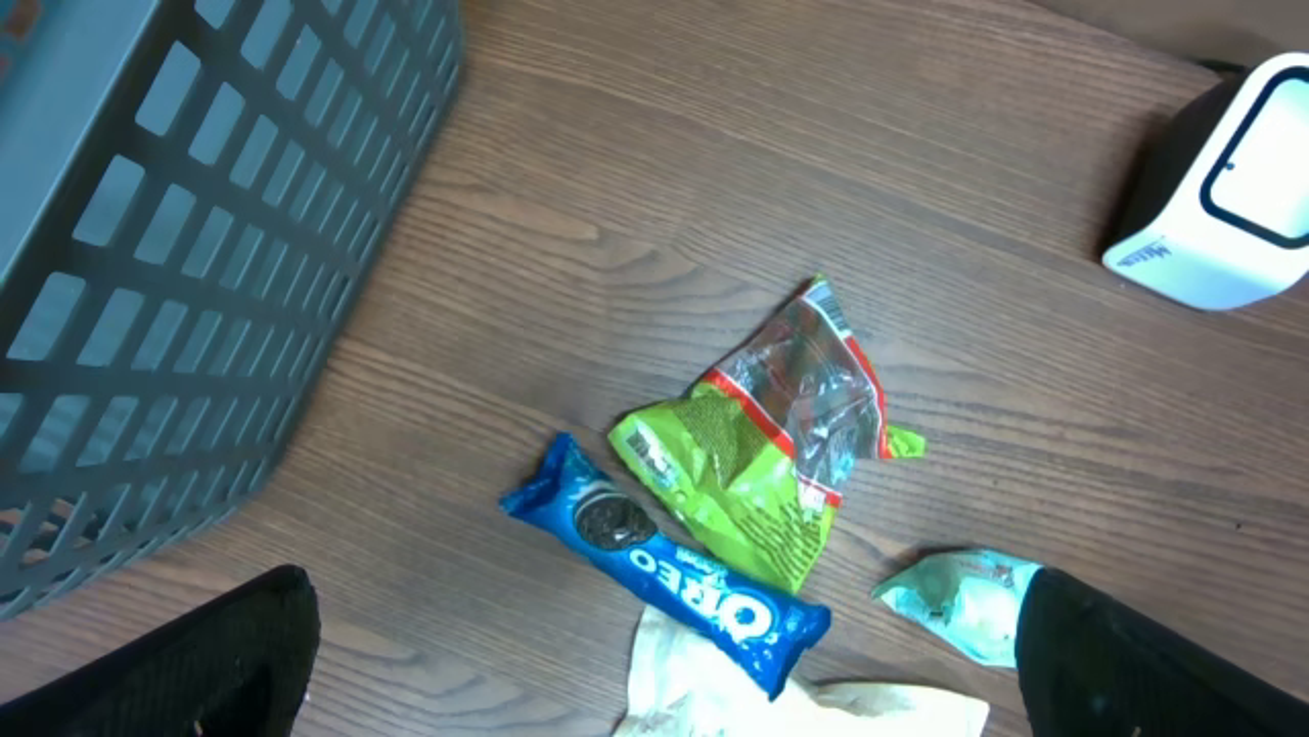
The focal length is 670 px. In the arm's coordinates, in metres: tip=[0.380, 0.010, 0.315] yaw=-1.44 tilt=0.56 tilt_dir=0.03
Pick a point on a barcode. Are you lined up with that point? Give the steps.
Barcode: pixel (821, 295)
Where the gripper would land: (624, 475)
Offset right in the picture: about 0.116 m
Offset up in the picture: about 0.109 m
Picture right, in the arm's axes = (cos(yaw), sin(yaw)) = (cos(-1.44), sin(-1.44)) = (0.130, -0.991)
Picture up, in the arm's axes = (-sin(yaw), cos(yaw)) = (0.991, 0.130)
Move = offset right * picture right + offset up * picture up = 0.116 * (0.130, -0.991) + 0.109 * (0.991, 0.130) = (0.123, -0.101) m
Target = tip + move = (0.380, 0.010) + (0.123, -0.101) = (0.503, -0.091) m
Distance to move = sqrt(0.123^2 + (-0.101)^2) = 0.159 m
Lined up (within 0.02 m)? 0.159 >= 0.02, so no
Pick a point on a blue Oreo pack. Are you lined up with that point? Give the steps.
Blue Oreo pack: pixel (761, 625)
Where the gripper would land: (624, 475)
Offset right in the picture: about 0.077 m
Offset up in the picture: about -0.081 m
Picture right, in the arm's axes = (cos(yaw), sin(yaw)) = (cos(-1.44), sin(-1.44)) = (0.130, -0.991)
Picture up, in the arm's axes = (-sin(yaw), cos(yaw)) = (0.991, 0.130)
Move = offset right * picture right + offset up * picture up = 0.077 * (0.130, -0.991) + (-0.081) * (0.991, 0.130) = (-0.070, -0.087) m
Target = tip + move = (0.380, 0.010) + (-0.070, -0.087) = (0.310, -0.077) m
Distance to move = sqrt((-0.070)^2 + (-0.087)^2) = 0.112 m
Lined up (within 0.02 m)? 0.112 >= 0.02, so no
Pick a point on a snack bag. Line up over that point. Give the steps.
Snack bag: pixel (743, 451)
Where the gripper would land: (624, 475)
Offset right in the picture: about 0.068 m
Offset up in the picture: about 0.016 m
Picture right, in the arm's axes = (cos(yaw), sin(yaw)) = (cos(-1.44), sin(-1.44)) = (0.130, -0.991)
Picture up, in the arm's axes = (-sin(yaw), cos(yaw)) = (0.991, 0.130)
Move = offset right * picture right + offset up * picture up = 0.068 * (0.130, -0.991) + 0.016 * (0.991, 0.130) = (0.025, -0.065) m
Target = tip + move = (0.380, 0.010) + (0.025, -0.065) = (0.405, -0.055) m
Distance to move = sqrt(0.025^2 + (-0.065)^2) = 0.070 m
Lined up before the move (within 0.02 m)? 0.070 >= 0.02, so no
